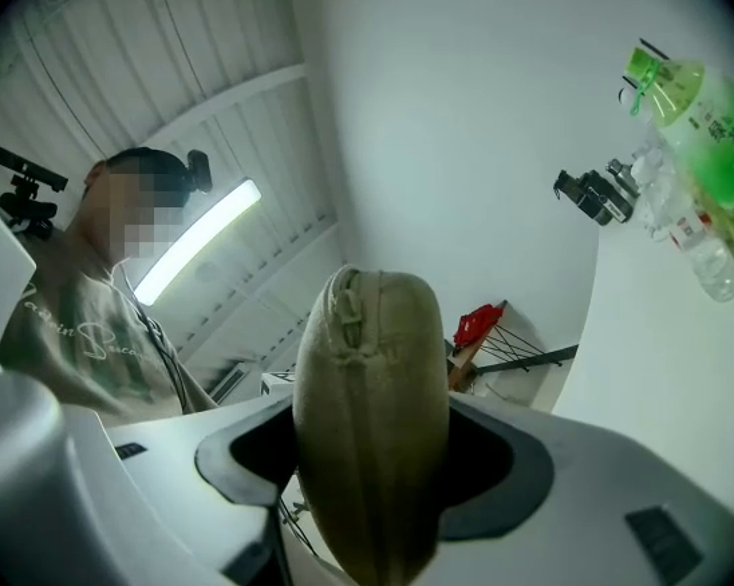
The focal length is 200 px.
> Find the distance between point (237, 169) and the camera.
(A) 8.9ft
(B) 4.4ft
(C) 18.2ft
B
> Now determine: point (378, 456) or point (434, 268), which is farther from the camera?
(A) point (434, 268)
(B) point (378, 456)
A
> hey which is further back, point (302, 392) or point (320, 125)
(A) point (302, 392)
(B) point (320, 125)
B
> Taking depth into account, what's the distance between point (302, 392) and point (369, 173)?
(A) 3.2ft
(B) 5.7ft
B
